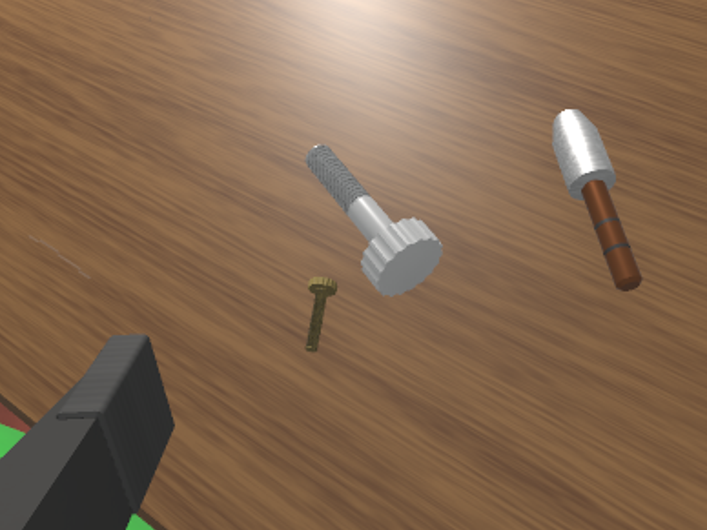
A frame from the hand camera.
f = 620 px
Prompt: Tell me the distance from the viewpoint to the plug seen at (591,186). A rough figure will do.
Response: 6in

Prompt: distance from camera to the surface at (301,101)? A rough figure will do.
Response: 8in

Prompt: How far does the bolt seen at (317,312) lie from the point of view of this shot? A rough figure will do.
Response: 6in

